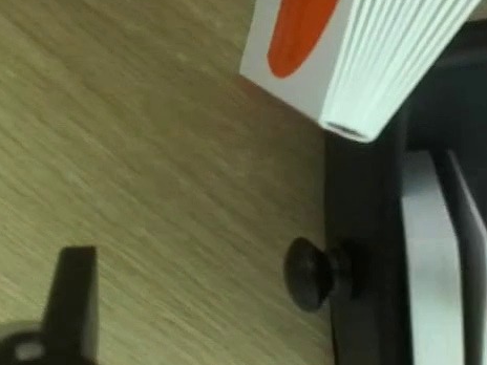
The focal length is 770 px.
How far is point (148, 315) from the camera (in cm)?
28.0
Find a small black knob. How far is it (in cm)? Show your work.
Location: (314, 266)
Edges: (315, 245), (315, 310)
Span in pixels = 310 - 245 = 65 px
Real span ~ 2.1 cm
Depth = focal length * real span / span in pixels = 770 * 2.1 / 65 = 24.9 cm
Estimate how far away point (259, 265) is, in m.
0.28
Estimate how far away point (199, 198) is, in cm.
27.1
